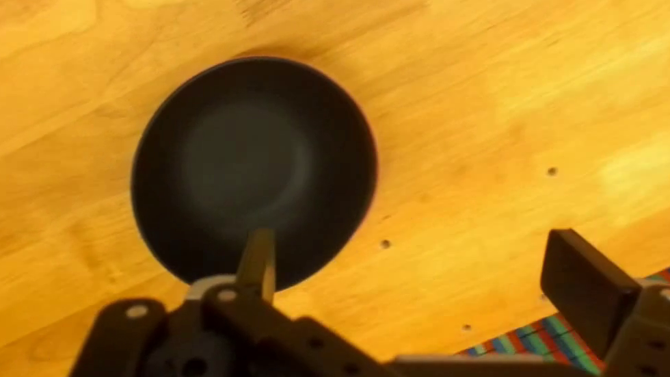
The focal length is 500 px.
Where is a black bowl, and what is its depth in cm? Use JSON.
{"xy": [251, 157], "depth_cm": 41.4}
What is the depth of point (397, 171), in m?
0.44
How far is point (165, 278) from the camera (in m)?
0.47
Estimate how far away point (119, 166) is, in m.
0.42
